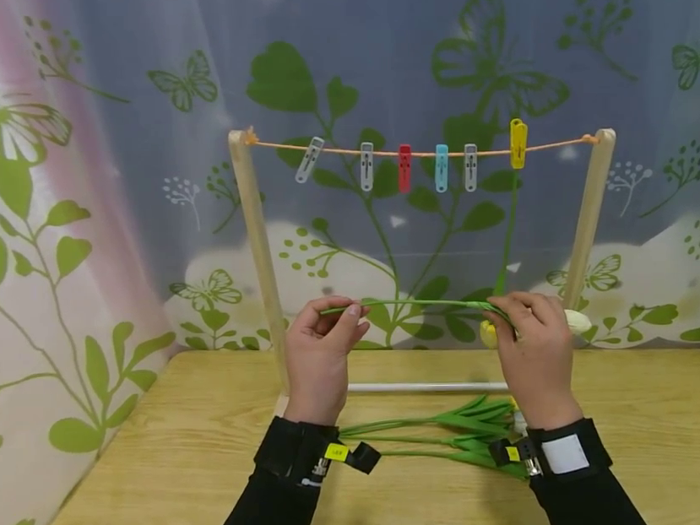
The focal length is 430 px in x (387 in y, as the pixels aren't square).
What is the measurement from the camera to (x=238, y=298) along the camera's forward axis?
75.4 centimetres

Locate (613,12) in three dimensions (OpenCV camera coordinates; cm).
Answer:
(27.4, -29.2, 40.9)

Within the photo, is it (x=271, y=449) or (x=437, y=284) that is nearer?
(x=271, y=449)

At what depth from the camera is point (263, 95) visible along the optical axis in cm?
53.5

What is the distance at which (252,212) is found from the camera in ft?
1.67

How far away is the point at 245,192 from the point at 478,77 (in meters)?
0.30

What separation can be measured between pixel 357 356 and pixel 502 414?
28.3cm

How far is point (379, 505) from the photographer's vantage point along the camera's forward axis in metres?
0.52

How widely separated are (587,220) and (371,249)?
30.6 cm

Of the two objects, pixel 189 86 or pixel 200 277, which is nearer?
pixel 189 86

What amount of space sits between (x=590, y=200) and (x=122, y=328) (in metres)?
0.71

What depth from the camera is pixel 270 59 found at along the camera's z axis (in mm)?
512

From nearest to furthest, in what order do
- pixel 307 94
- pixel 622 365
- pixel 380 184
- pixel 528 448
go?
pixel 528 448 → pixel 307 94 → pixel 380 184 → pixel 622 365

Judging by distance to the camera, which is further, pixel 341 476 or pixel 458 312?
pixel 458 312

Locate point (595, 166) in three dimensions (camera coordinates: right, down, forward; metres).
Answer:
(0.272, -0.120, 0.436)

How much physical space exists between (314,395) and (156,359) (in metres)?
0.45

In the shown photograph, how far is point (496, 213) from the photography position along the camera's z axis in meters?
0.59

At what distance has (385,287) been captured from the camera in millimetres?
683

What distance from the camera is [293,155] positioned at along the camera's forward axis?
0.58 meters

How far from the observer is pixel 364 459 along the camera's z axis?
1.398 feet

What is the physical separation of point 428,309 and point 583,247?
11.40 inches

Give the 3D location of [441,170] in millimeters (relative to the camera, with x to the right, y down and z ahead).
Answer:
(103, -114, 468)

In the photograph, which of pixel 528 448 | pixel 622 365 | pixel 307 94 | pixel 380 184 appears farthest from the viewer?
pixel 622 365
